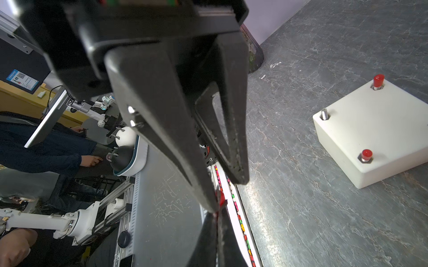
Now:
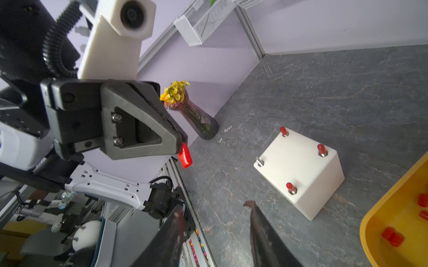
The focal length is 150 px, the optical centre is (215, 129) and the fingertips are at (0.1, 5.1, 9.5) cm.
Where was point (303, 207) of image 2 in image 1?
[365, 178]
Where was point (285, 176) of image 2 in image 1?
[359, 140]
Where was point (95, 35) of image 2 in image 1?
out of view
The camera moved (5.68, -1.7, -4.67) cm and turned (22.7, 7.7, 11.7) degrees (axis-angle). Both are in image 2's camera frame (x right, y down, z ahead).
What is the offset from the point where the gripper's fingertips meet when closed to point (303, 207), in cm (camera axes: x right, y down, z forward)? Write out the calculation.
Same point in image 1: (365, 178)
Lens distortion: small
With the camera's turn undone = (365, 178) rotated by (-22.7, -7.7, -11.7) degrees = (364, 210)
Parallax in x = 364 - 303 = 61 px
Pixels from centre = 364 - 215 = 149 px
Depth = (focal length * move right - pixels from centre * move ahead) / parallax = (150 * 5.68 - 149 * (-4.67)) / 61 = (852 - (-695.83)) / 61 = 1547.83 / 61 = 25.4 cm
Right of the camera ≈ 14.9 cm
Down from the camera ≈ 12.4 cm
From the fingertips = (right, down, depth) - fingertips = (14.9, 12.4, 25.4) - (0.1, 5.1, 9.5) = (14.8, 7.3, 15.9) cm
Would closing now pinch that exact spot? no
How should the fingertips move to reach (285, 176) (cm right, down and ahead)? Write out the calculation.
Same point in image 1: (359, 140)
Lens distortion: small
With the camera's turn undone = (359, 140) rotated by (-22.7, -7.7, -11.7) degrees = (338, 172)
Parallax in x = 338 - 285 = 53 px
Pixels from centre = 338 - 215 = 123 px
Depth = (focal length * move right - pixels from centre * move ahead) / parallax = (150 * 5.68 - 123 * (-4.67)) / 53 = (852 - (-574.41)) / 53 = 1426.41 / 53 = 26.9 cm
Right of the camera ≈ 12.6 cm
Down from the camera ≈ 7.9 cm
From the fingertips = (right, down, depth) - fingertips = (12.6, 7.9, 26.9) - (0.1, 5.1, 9.5) = (12.5, 2.8, 17.4) cm
Would closing now pinch that exact spot? no
